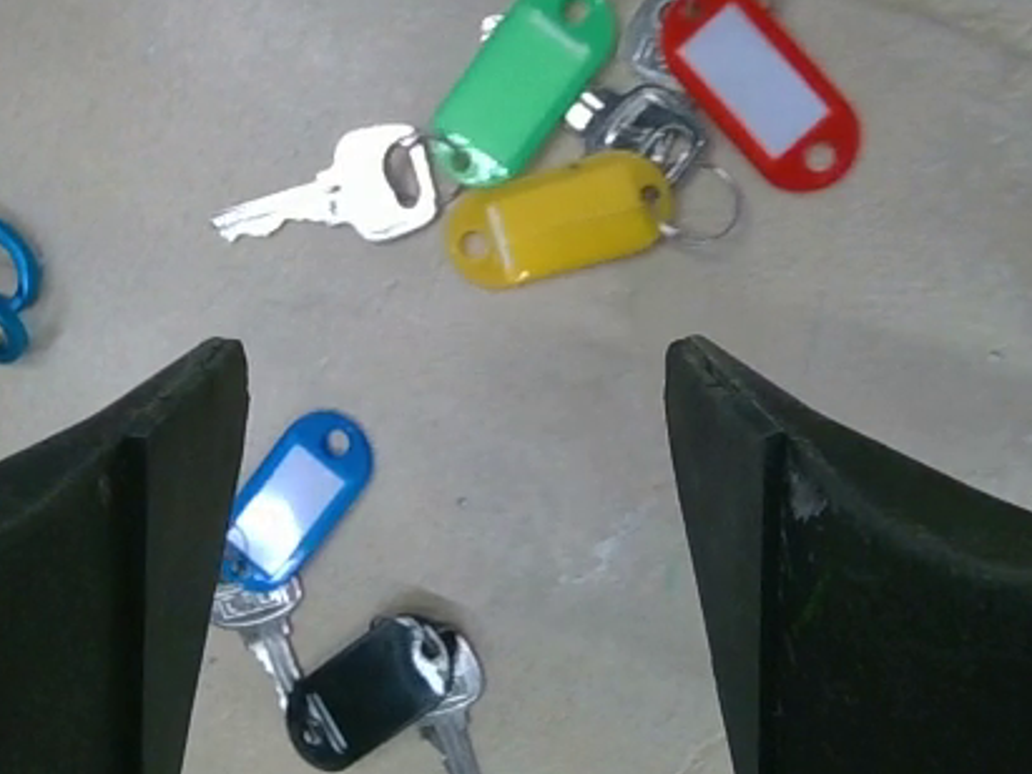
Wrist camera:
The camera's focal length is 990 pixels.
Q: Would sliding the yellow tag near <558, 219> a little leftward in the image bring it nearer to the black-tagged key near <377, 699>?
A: yes
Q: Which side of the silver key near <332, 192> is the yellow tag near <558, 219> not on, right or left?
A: left
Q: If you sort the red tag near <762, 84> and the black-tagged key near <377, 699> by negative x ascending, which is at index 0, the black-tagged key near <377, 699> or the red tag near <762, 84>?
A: the red tag
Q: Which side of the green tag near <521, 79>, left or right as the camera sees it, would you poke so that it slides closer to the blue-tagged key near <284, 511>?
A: right
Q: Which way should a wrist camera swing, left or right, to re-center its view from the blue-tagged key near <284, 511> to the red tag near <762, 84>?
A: right
